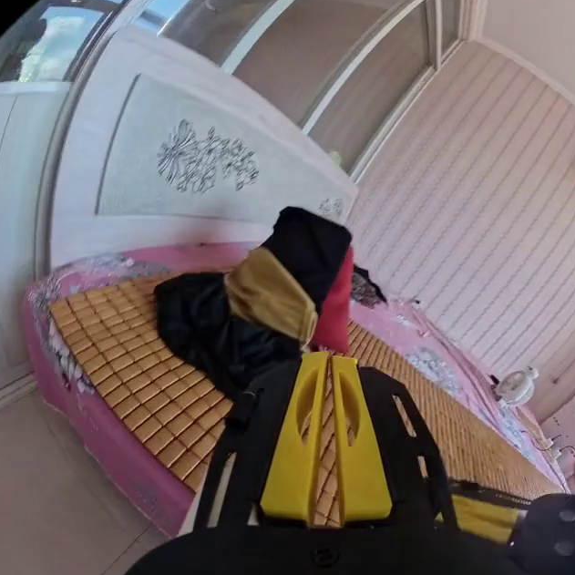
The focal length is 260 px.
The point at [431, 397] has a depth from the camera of 718 millimetres.
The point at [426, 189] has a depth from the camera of 1778 millimetres.
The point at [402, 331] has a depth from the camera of 1183 millimetres.
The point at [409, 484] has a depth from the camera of 49 millimetres.
